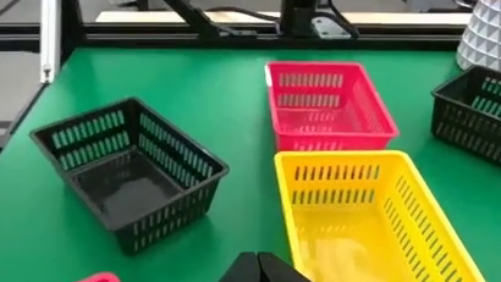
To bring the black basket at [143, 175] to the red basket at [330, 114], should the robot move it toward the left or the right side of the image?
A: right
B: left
A
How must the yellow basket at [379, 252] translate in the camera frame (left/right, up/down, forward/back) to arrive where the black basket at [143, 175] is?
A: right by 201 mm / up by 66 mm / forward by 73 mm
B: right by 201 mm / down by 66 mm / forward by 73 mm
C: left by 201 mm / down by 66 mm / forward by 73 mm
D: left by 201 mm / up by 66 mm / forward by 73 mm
D
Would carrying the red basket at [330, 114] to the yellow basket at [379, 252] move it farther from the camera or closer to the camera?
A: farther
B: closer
B
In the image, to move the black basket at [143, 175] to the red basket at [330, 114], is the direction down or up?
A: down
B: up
B
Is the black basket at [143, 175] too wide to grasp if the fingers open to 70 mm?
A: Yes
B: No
A
